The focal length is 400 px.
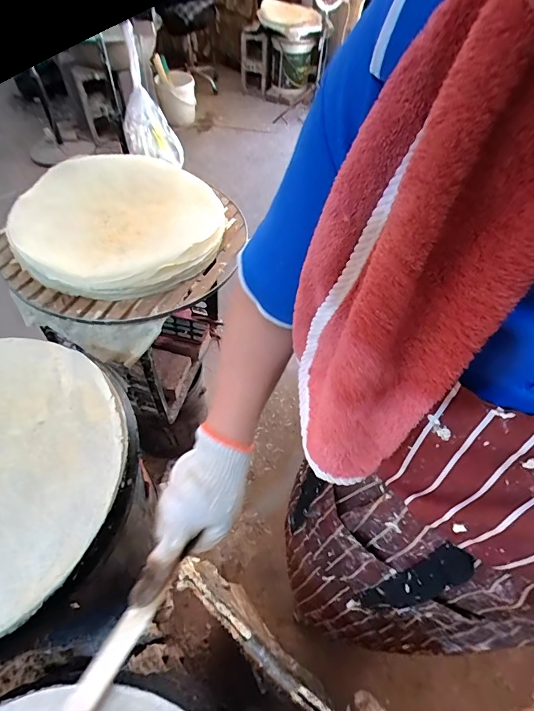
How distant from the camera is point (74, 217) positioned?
757 mm

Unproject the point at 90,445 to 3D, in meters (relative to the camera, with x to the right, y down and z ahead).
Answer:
(-0.217, 0.111, 0.497)

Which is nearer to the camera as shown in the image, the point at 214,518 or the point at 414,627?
the point at 214,518

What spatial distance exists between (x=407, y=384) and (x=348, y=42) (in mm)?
196

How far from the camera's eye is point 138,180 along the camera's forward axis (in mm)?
857

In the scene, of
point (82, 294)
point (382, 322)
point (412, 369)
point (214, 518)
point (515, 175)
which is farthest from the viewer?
point (82, 294)

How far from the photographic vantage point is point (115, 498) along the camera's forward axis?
46.4cm

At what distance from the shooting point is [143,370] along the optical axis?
2.846 ft

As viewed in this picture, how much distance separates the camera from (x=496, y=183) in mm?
166

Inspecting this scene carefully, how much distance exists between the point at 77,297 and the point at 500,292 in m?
0.68

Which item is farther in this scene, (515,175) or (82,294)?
(82,294)

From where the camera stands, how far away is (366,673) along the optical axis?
1.07 meters

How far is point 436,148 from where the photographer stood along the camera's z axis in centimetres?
15.8

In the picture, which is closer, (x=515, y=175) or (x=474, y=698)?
(x=515, y=175)

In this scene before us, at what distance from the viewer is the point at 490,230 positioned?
0.17m

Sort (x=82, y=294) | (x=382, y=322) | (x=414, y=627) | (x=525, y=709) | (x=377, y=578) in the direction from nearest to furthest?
(x=382, y=322), (x=377, y=578), (x=414, y=627), (x=82, y=294), (x=525, y=709)

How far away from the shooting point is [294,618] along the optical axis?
1.13 metres

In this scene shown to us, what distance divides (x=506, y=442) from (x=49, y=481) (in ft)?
1.52

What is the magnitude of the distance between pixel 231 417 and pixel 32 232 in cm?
56.8

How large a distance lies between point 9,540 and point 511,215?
520 mm

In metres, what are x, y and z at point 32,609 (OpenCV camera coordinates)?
(-0.232, 0.251, 0.399)

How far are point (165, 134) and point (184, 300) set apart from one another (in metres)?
0.56

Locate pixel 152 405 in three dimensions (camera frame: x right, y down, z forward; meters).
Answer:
(-0.279, 0.123, 0.988)
